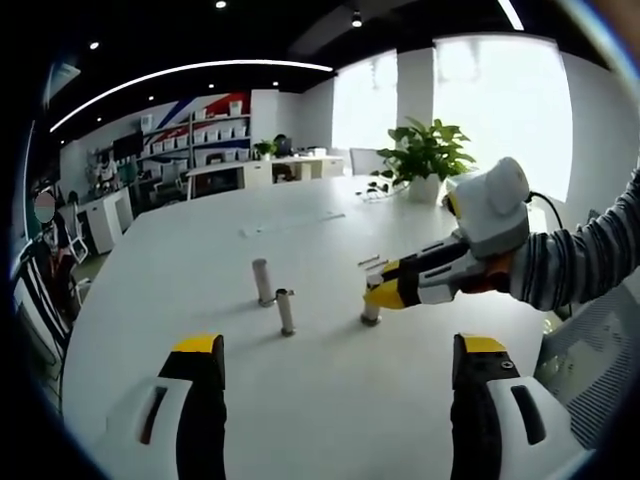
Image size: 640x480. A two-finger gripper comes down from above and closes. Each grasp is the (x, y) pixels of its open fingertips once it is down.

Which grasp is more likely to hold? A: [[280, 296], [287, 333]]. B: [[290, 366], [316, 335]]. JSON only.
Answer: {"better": "A", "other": "misses"}

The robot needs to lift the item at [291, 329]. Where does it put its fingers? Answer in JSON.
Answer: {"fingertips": [[268, 310], [305, 315]]}

